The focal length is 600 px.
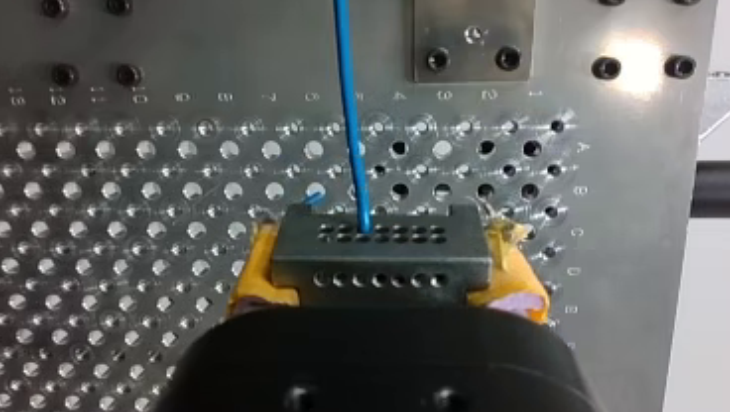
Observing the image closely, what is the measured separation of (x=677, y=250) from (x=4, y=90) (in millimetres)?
336

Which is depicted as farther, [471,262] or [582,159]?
[582,159]

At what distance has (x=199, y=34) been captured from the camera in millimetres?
276

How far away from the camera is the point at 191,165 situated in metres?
0.293

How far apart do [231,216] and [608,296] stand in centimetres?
19.7

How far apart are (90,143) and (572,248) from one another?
0.244 meters

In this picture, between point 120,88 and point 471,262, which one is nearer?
point 471,262

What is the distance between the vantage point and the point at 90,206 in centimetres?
30.5

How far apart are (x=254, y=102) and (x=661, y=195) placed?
201 mm

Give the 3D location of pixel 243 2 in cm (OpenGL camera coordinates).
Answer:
(-5.4, 9.1, -27.2)

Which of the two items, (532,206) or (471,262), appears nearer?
(471,262)

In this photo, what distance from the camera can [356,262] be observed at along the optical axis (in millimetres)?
117

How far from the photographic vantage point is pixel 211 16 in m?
0.274

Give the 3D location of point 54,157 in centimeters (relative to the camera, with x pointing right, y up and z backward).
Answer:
(-15.1, 2.4, -29.8)

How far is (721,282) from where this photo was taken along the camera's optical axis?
1.061 feet

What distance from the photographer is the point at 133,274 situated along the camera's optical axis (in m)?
0.312

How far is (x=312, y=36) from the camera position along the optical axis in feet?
0.900
